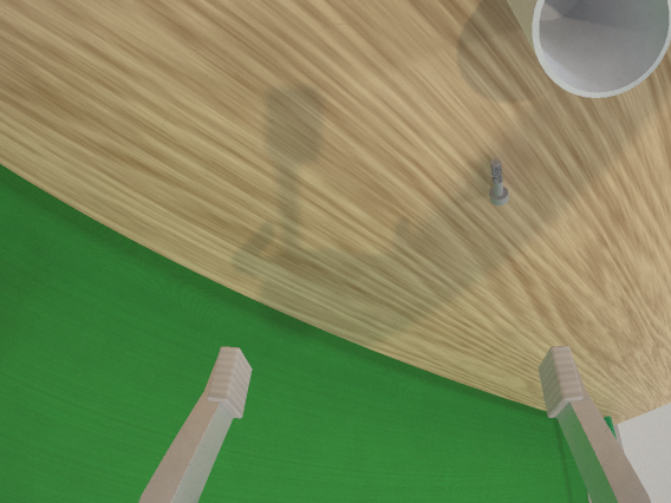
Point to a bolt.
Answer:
(497,188)

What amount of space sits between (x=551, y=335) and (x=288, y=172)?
1.426ft

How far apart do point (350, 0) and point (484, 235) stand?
0.756ft

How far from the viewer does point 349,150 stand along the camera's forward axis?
0.887ft

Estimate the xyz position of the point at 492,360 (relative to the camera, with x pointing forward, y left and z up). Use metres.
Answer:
(0.553, -0.236, -0.168)

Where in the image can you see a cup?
[593, 26]

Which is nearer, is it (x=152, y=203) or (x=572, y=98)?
(x=572, y=98)

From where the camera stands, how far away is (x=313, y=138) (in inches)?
10.37

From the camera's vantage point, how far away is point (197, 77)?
0.226 metres

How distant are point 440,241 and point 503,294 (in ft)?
0.419

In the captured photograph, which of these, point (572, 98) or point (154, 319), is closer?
point (572, 98)

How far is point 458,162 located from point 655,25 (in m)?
0.170

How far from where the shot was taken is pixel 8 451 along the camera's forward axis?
0.863 feet

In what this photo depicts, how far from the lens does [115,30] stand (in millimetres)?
196

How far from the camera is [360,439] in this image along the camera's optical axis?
587mm

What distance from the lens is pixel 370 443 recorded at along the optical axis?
595 mm

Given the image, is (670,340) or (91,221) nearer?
(91,221)

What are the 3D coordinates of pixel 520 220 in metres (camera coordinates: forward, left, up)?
(0.316, -0.160, 0.028)

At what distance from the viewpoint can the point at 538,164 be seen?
26.8cm
